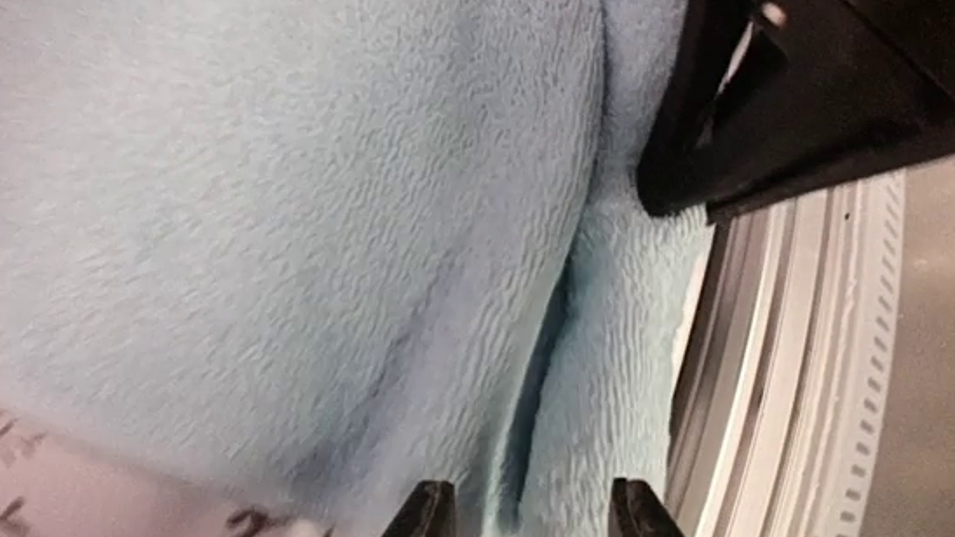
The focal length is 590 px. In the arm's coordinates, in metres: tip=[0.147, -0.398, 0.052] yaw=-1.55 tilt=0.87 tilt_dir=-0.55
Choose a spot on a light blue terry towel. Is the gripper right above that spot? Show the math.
Light blue terry towel: at (321, 251)
Going straight down, the gripper lands at: (463, 478)
Error right in the picture ≈ -0.029 m
Error up in the picture ≈ 0.048 m
Picture right, in the arm's axes = (cos(yaw), sin(yaw)) = (cos(-1.55), sin(-1.55)) = (0.021, -1.000)
Picture up, in the arm's axes = (-sin(yaw), cos(yaw)) = (1.000, 0.021)
Move = error right * picture right + error up * picture up = -0.029 * (0.021, -1.000) + 0.048 * (1.000, 0.021) = (0.047, 0.030) m
Goal = tip + move = (0.147, -0.398) + (0.047, 0.030) = (0.194, -0.368) m
Length of the move = sqrt(0.047^2 + 0.030^2) = 0.056 m
Lined up (within 0.02 m)? 0.056 >= 0.02, so no
